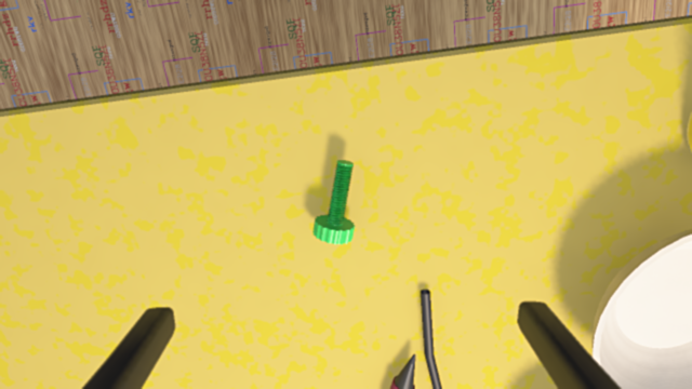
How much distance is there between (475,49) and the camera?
0.647 ft

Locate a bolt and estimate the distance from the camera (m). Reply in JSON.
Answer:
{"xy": [335, 220], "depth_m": 0.207}

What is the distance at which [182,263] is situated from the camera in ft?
0.750

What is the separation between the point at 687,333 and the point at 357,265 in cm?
18.0

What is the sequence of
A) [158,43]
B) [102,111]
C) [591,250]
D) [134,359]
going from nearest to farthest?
[134,359]
[102,111]
[591,250]
[158,43]

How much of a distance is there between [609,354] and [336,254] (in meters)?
0.148

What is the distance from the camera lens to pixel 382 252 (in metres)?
0.228

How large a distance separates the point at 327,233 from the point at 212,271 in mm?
68

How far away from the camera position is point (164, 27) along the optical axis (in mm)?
971

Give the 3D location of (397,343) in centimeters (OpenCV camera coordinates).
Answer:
(2.8, 8.1, 24.6)

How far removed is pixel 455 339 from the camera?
9.66 inches

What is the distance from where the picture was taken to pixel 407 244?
0.743 feet

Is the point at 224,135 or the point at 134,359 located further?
the point at 224,135

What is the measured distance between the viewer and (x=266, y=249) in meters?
0.226

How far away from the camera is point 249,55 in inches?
39.05

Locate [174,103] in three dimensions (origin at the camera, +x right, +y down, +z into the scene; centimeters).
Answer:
(-7.7, -4.1, 20.2)

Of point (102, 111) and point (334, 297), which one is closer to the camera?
point (102, 111)

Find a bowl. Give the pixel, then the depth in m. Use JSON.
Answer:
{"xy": [649, 319], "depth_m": 0.237}

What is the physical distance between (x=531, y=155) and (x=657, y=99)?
5.9 cm
